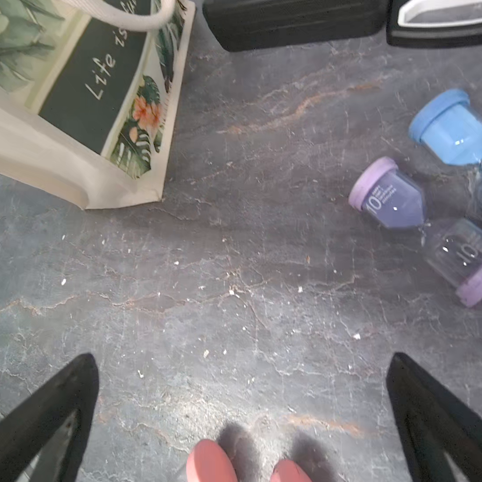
Query: Under 60 centimetres from my fingertips to the canvas bag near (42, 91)? Yes or no?
Result: yes
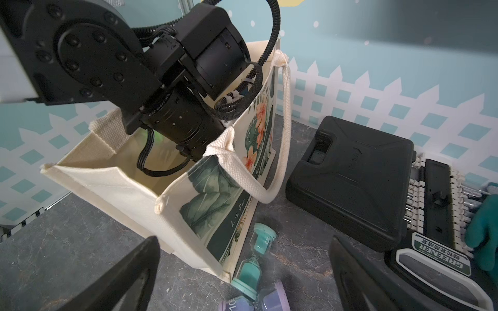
Query: Under 20 centimetres from my fingertips to the canvas bag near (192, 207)? Yes or no?
Result: yes
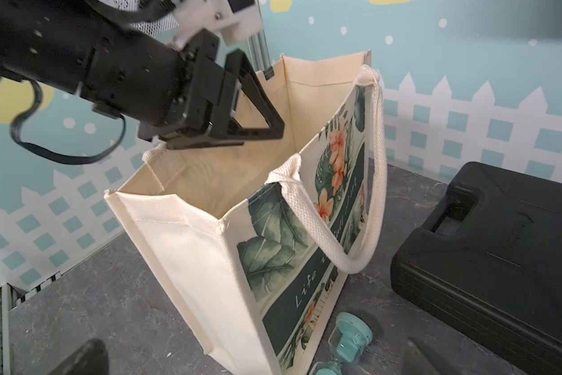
Query: Under 16 centimetres from my fingertips to the canvas bag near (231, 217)? Yes or no?
Result: yes
